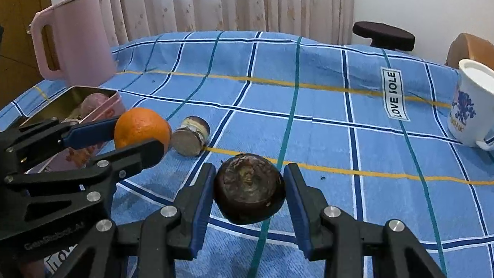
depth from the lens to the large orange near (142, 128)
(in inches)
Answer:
Close to 5.6 in.
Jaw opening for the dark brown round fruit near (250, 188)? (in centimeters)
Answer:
Probably around 3.7 cm.
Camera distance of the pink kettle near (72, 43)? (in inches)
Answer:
The camera is 13.5 in from the pink kettle near (72, 43).
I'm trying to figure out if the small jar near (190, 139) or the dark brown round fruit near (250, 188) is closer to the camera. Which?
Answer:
That's the dark brown round fruit.
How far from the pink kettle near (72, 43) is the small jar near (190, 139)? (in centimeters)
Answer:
My estimate is 38.2 cm.
